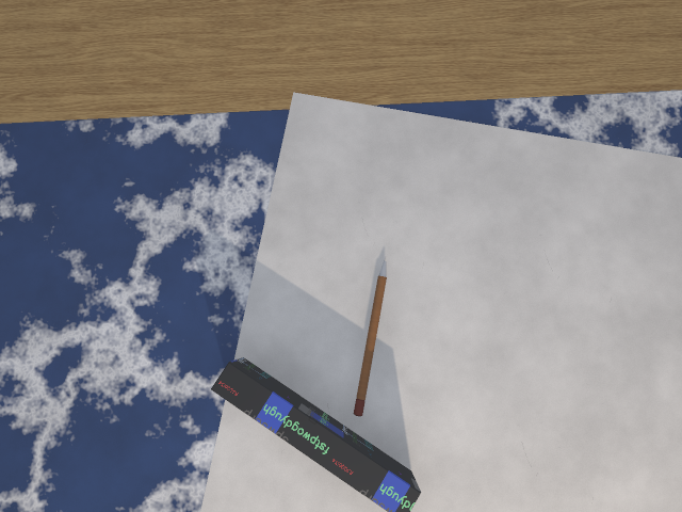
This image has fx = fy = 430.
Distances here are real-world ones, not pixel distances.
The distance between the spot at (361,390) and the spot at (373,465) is 6.2 cm.
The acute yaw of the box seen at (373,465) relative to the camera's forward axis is 53°.
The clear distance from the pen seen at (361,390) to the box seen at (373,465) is 1.2 cm.
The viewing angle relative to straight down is 9°.
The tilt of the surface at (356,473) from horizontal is 0°.
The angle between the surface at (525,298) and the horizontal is 0°.
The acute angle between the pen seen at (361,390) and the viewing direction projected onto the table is 15°.
